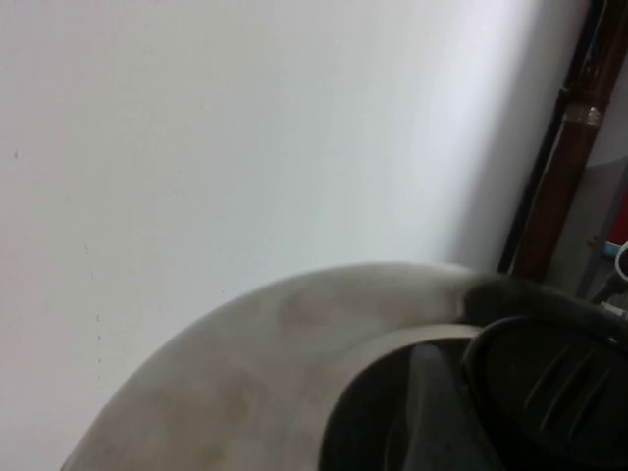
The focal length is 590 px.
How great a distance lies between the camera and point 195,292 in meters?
0.521

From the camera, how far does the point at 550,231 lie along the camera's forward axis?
50.20 inches

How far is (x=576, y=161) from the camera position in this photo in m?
1.218

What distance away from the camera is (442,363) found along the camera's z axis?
0.101 m

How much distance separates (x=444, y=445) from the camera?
0.075 meters

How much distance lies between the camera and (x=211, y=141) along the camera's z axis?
47.1 cm

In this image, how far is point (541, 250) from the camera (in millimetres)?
1292

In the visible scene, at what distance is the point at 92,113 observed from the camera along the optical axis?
37.4 centimetres

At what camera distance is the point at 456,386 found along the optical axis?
9.2 cm
